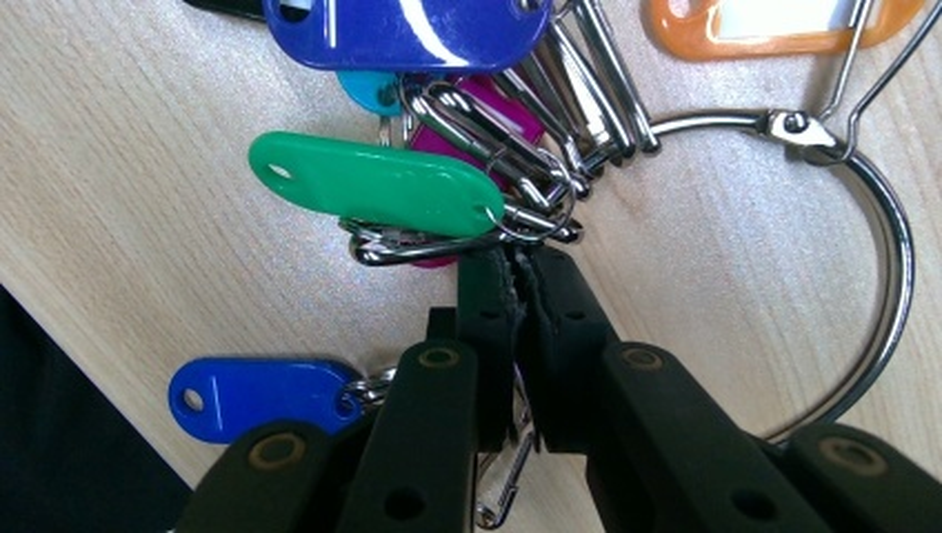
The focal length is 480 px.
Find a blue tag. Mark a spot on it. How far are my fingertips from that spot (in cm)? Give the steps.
Where the fingertips would meet: pixel (508, 294), depth: about 11.2 cm
Blue tag: pixel (229, 394), depth: about 11.6 cm
Ahead = object depth - fingertip depth = 11.6 - 11.2 = 0.4 cm
Right of the fingertips: about -6.7 cm
Down from the fingertips: about 2.4 cm
Total distance = sqrt(ahead^2 + right^2 + down^2) = sqrt(0.4^2 + (-6.7)^2 + 2.4^2) = 7.1 cm
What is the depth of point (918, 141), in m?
0.096
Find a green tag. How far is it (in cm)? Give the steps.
Pixel: (421, 192)
Edges: (250, 160), (503, 206)
Span in the image = sqrt((503 - 250)^2 + (206 - 160)^2) = 257 px
True span: about 4.8 cm
Depth = focal length * true span / span in the image = 480 * 4.8 / 257 = 9.0 cm
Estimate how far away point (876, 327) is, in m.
0.108
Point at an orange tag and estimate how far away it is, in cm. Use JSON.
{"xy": [732, 27], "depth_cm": 8.8}
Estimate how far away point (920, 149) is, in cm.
9.6
